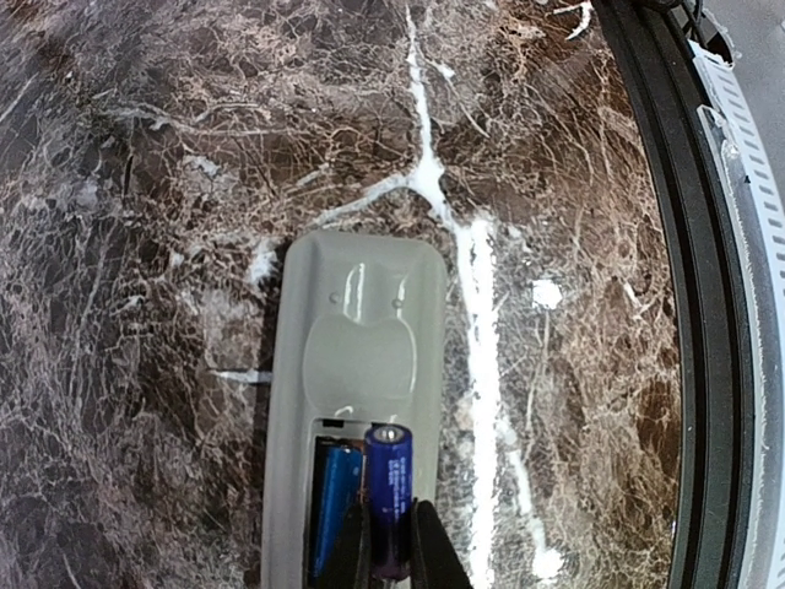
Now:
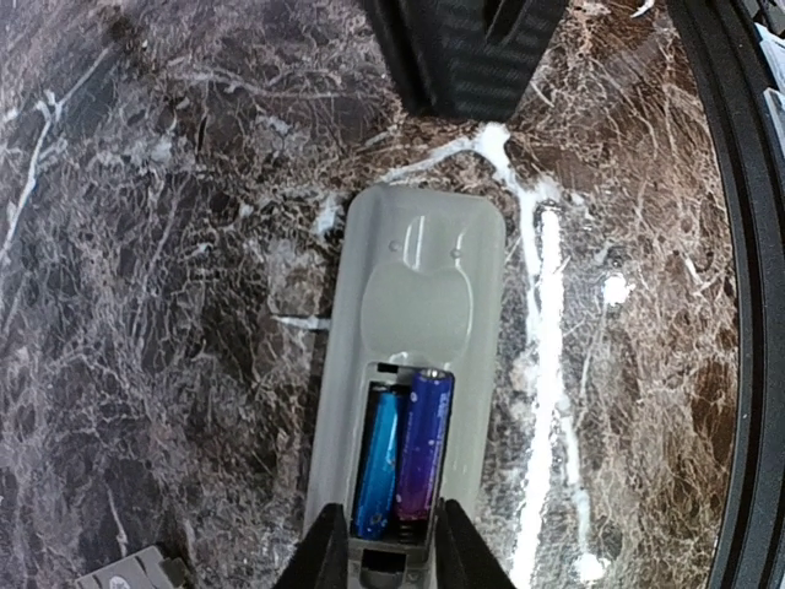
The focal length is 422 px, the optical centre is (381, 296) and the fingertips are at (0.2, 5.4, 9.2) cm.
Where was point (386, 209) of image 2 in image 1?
[325, 258]
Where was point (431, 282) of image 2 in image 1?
[373, 334]
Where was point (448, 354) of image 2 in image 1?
[393, 406]
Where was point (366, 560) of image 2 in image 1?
out of view
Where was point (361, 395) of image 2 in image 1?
[308, 451]
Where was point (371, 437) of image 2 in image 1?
[321, 491]
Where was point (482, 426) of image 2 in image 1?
[432, 470]
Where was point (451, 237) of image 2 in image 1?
[393, 286]
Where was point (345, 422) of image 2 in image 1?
[294, 479]
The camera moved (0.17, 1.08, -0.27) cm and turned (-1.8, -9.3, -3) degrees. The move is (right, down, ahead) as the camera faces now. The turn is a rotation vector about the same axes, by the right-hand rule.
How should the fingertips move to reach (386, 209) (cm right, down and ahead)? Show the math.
In image 1: (325, 258)
Lens distortion: small
Without the rotation = (325, 258) rotated by (1.8, 9.3, 3) degrees = (396, 244)
Parallax in y = 244 - 209 = 35 px
Pixels from centre = 244 - 296 = -52 px
Depth = (focal length * move down - pixels from centre * move ahead) / parallax = (422 * 1.08 - (-52) * (-0.27)) / 35 = (455.76 - 14.04) / 35 = 441.72 / 35 = 12.6 cm
Right of the camera = (x - centre x) * depth / focal length = (386 - 381) * 12.6 / 422 = 0.1 cm
Down from the camera = (y - centre y) * depth / focal length = (209 - 296) * 12.6 / 422 = -2.6 cm
From the fingertips = (right, down, depth) - fingertips = (0.1, -2.6, 12.6) - (0.2, 5.4, 9.2) = (-0.1, -8.0, 3.4) cm
Is that point where the fingertips would close? no
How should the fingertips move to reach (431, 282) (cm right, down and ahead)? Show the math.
In image 1: (373, 334)
Lens distortion: small
Without the rotation = (373, 334) rotated by (1.8, 9.3, 3) degrees = (440, 322)
Parallax in y = 322 - 282 = 40 px
Pixels from centre = 322 - 296 = 26 px
Depth = (focal length * move down - pixels from centre * move ahead) / parallax = (422 * 1.08 - 26 * (-0.27)) / 40 = (455.76 - (-7.02)) / 40 = 462.78 / 40 = 11.6 cm
Right of the camera = (x - centre x) * depth / focal length = (431 - 381) * 11.6 / 422 = 1.4 cm
Down from the camera = (y - centre y) * depth / focal length = (282 - 296) * 11.6 / 422 = -0.4 cm
From the fingertips = (right, down, depth) - fingertips = (1.4, -0.4, 11.6) - (0.2, 5.4, 9.2) = (1.2, -5.8, 2.4) cm
Is that point where the fingertips would close? no
